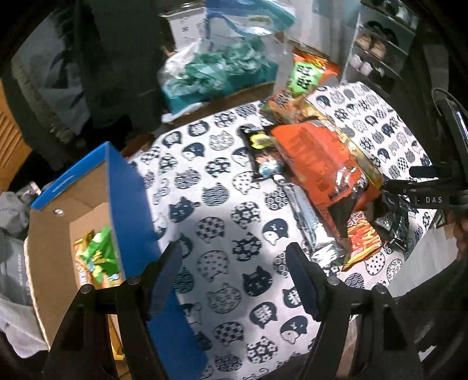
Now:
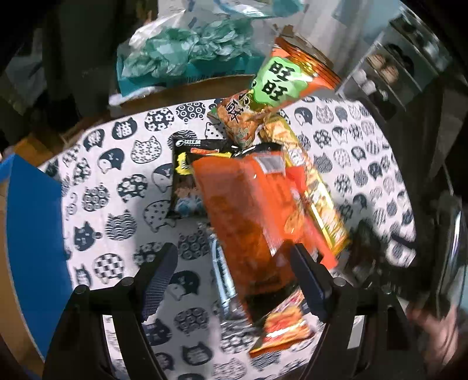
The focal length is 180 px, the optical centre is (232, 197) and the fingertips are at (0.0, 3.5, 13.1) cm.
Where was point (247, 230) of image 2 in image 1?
[318, 159]
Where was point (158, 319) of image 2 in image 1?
[259, 266]
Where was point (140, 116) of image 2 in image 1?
[209, 118]
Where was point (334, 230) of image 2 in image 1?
[370, 171]
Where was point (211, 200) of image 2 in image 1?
[290, 149]
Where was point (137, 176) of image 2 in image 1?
[219, 159]
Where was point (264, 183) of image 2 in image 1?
[319, 131]
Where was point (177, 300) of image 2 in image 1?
[273, 245]
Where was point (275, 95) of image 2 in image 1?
[305, 86]
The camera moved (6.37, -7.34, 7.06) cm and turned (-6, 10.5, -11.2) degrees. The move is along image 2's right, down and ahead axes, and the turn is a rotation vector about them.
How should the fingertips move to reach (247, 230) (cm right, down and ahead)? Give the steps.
Same point in image 1: (318, 159)
Lens distortion: large, but it mostly cancels out here
Corrected for the turn = (318, 159) rotated by (6, -10.5, 11.2) degrees = (289, 156)
Parallax in y = 156 - 230 = -74 px
Pixels from centre = 156 - 197 = -41 px
Depth = (focal length × move down - pixels from centre × move ahead) / parallax = (180 × (-7.34) - (-41) × 7.06) / (-74) = (-1321.2 - (-289.46)) / (-74) = -1031.74 / (-74) = 13.9 cm
Right of the camera ≈ 1.2 cm
Down from the camera ≈ 2.7 cm
Offset = (right, down, depth) - fingertips = (1.2, 2.7, 13.9) - (0.0, 3.5, 13.1) = (1.2, -0.8, 0.8) cm
If I closed now, would that point be between the fingertips? maybe
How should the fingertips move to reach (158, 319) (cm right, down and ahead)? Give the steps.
Same point in image 1: (259, 266)
Lens distortion: too large to triangulate
Estimated depth ≈ 15.9 cm
Right of the camera ≈ -8.6 cm
Down from the camera ≈ 14.1 cm
Offset = (right, down, depth) - fingertips = (-8.6, 14.1, 15.9) - (0.0, 3.5, 13.1) = (-8.6, 10.6, 2.8) cm
If I closed now, would that point be between the fingertips? no
